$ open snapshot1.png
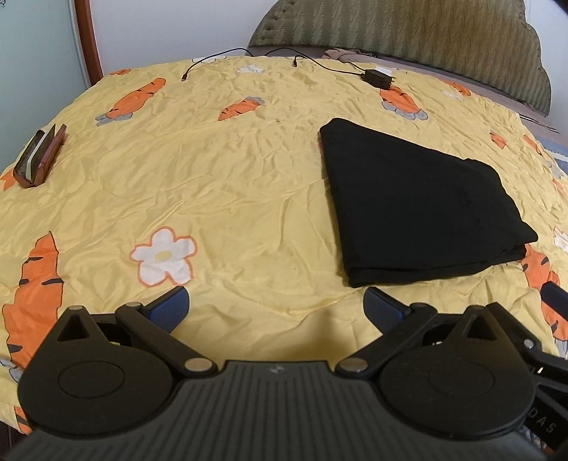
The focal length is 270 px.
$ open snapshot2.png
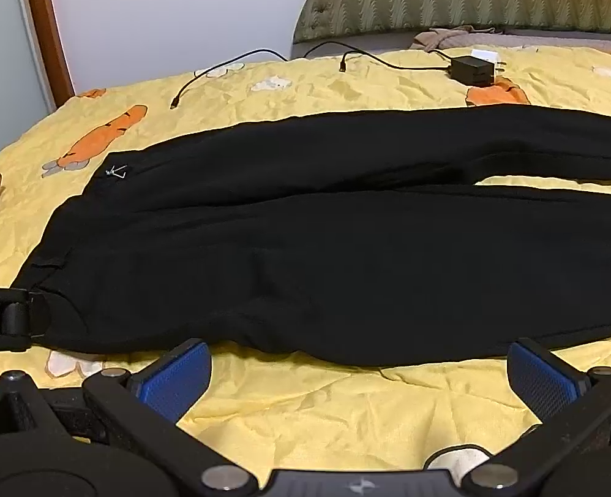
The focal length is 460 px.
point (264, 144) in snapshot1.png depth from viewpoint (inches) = 13.7
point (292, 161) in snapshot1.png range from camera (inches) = 12.8
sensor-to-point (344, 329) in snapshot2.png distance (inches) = 10.7
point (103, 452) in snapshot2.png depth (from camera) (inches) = 2.4
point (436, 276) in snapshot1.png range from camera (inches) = 8.3
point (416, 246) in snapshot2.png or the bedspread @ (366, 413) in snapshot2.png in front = bedspread @ (366, 413) in snapshot2.png
